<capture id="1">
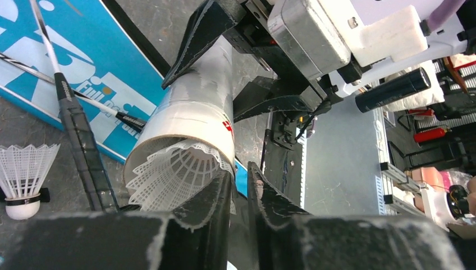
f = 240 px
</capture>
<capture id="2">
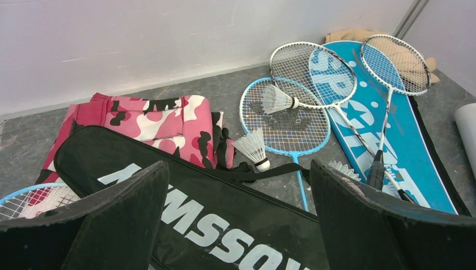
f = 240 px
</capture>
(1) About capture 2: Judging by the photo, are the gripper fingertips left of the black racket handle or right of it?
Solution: left
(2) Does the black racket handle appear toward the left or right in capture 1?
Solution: left
